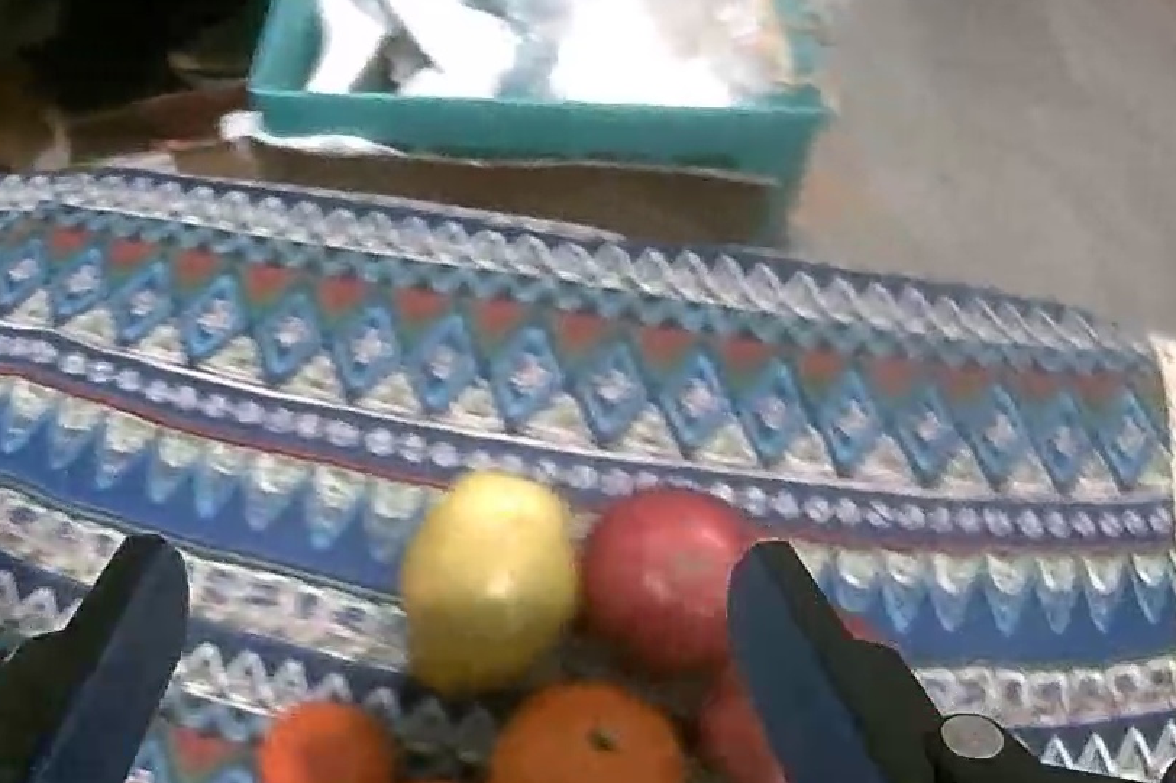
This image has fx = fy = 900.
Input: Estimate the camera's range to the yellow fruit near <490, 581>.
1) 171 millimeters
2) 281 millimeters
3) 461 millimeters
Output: 2)
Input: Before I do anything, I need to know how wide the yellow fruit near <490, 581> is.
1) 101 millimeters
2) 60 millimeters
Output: 2)
